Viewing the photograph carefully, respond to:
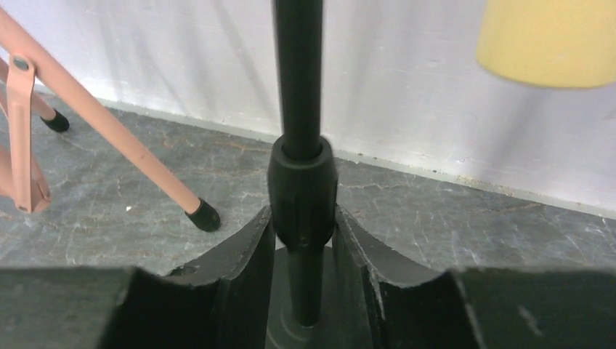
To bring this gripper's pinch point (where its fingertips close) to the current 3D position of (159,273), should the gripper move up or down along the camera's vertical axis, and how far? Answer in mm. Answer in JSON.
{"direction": "down", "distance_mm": 55}

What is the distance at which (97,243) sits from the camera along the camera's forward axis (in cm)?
25.0

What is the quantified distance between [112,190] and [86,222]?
0.121 feet

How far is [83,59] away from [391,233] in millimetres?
432

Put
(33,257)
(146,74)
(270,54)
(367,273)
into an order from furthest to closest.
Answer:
1. (146,74)
2. (270,54)
3. (33,257)
4. (367,273)

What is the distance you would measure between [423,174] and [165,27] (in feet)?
0.999

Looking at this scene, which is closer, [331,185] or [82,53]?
[331,185]

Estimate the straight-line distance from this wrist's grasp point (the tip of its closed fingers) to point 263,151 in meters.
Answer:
0.188

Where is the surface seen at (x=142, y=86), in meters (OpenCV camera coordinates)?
(-0.209, -0.114, 0.397)

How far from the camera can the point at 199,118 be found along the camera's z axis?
401 mm

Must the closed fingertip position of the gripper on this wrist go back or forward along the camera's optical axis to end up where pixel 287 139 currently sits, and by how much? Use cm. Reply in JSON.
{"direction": "back", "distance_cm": 5.8}

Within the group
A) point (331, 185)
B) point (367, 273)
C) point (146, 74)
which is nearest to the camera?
point (367, 273)

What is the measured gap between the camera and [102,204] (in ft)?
0.914

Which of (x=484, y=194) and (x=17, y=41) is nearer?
(x=17, y=41)

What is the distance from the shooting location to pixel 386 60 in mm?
270

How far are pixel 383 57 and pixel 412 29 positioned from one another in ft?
0.103

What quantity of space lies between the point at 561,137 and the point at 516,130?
34 mm

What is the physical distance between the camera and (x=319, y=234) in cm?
11.7

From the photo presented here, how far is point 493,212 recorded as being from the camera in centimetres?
26.8

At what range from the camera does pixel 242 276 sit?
2.73 inches

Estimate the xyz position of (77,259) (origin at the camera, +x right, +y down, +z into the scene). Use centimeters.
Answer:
(-17.7, 6.5, 24.0)

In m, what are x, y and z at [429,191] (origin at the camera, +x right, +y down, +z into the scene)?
(0.112, 0.015, 0.285)

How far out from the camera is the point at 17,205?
0.240 metres

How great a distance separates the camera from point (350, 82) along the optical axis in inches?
11.60

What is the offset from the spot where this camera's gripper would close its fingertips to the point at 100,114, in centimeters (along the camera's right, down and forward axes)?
(-11.9, -5.2, 3.3)

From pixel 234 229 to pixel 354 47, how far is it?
0.185 m
